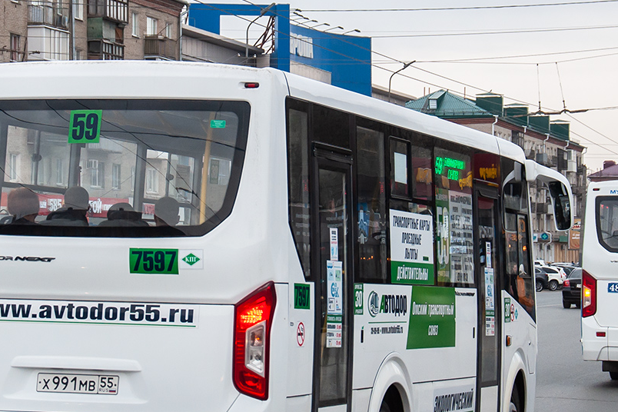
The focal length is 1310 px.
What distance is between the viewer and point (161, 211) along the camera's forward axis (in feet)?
22.4

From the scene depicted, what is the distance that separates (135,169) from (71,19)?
5187 cm

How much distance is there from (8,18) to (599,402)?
41.8 metres

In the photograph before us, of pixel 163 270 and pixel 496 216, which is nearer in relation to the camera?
pixel 163 270

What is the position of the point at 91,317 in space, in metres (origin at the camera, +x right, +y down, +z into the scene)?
(-1.13, 0.58, 6.80)

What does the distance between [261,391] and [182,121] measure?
1.49 m

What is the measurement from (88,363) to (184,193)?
101cm

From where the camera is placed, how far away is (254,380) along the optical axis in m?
6.64

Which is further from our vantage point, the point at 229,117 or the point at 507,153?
the point at 507,153

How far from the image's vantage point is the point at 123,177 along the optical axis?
22.8 ft

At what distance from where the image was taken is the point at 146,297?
674 centimetres

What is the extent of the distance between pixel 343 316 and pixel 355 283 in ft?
0.93

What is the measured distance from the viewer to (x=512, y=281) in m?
10.9

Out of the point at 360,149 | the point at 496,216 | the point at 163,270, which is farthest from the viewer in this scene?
the point at 496,216

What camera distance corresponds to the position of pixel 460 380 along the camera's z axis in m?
9.55

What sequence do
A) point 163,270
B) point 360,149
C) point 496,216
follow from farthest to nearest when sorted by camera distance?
1. point 496,216
2. point 360,149
3. point 163,270

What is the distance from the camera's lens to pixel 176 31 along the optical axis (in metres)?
67.6

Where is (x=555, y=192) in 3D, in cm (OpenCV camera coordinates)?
(231, -13, 1242)

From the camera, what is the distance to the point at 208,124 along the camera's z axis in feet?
22.7

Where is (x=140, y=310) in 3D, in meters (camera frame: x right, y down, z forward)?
(-0.87, 0.54, 6.76)

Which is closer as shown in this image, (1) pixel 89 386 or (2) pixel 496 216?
(1) pixel 89 386

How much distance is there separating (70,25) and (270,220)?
52.3 m

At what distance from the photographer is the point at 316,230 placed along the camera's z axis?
730 cm
